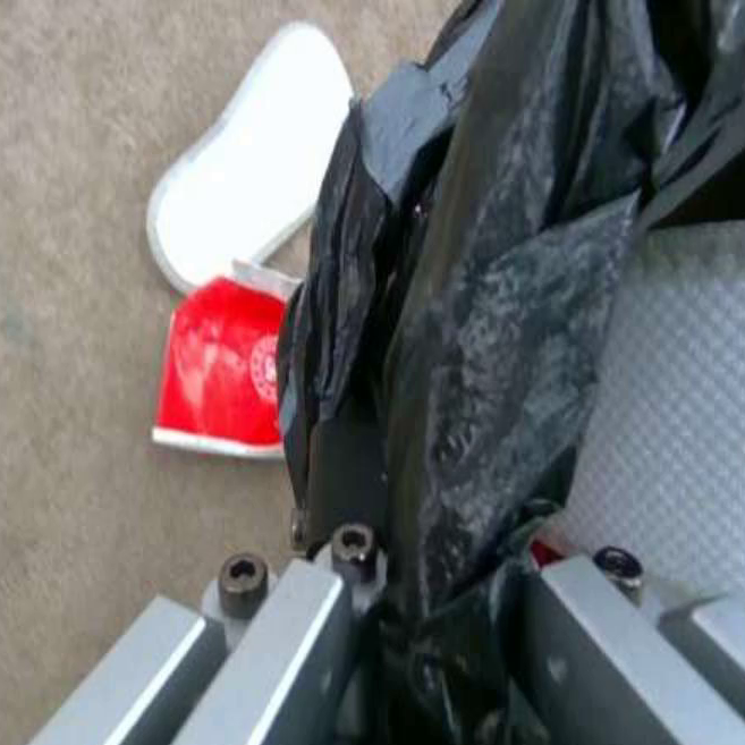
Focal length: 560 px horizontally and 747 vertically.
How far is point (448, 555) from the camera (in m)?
0.088
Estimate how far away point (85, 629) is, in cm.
34.2
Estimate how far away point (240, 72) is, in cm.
54.7
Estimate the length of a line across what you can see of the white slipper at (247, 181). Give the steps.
True span ≈ 25.4 cm
Edge pixels: (170, 279), (342, 62)
Apparent span = √((342 − 170)² + (279 − 62)²) = 277 px
